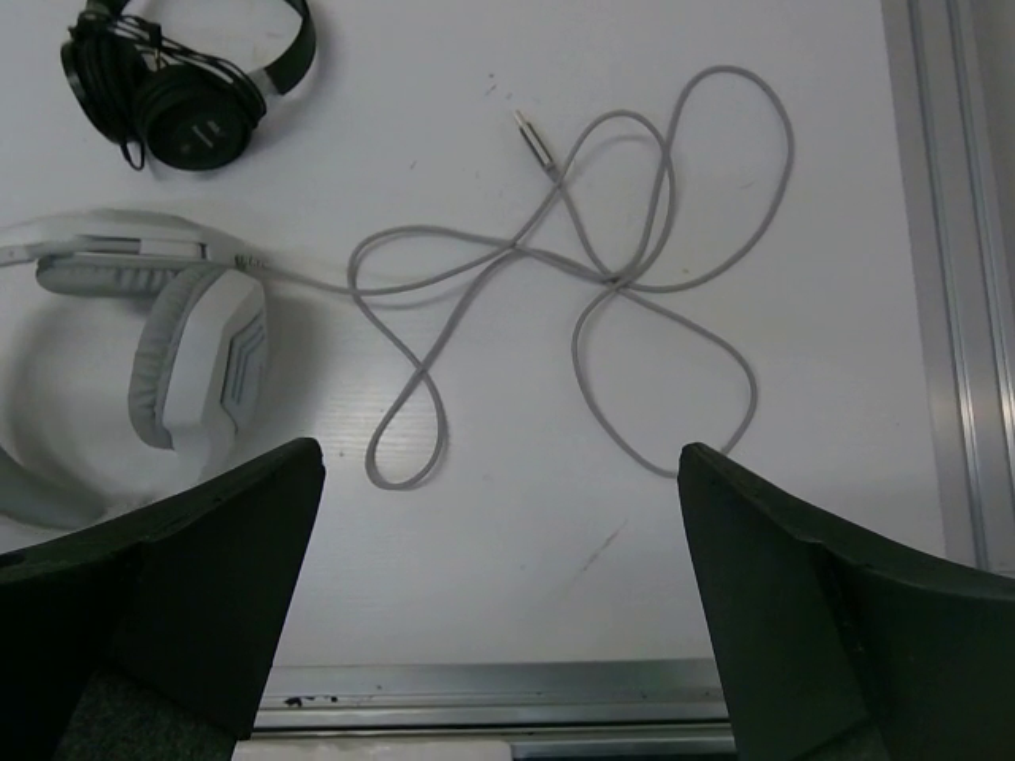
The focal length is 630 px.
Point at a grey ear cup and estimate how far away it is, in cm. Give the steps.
Pixel: (170, 309)
Edges: (142, 439), (193, 266)
Span in pixels = √((193 − 142)² + (439 − 266)²) = 180 px
Real span ≈ 10.3 cm
Depth = focal length × real span / span in pixels = 630 × 10.3 / 180 = 36.0 cm
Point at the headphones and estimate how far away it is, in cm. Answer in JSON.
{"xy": [160, 95], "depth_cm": 39.0}
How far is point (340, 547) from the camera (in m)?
0.411
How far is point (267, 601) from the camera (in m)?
0.119
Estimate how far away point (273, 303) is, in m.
0.434
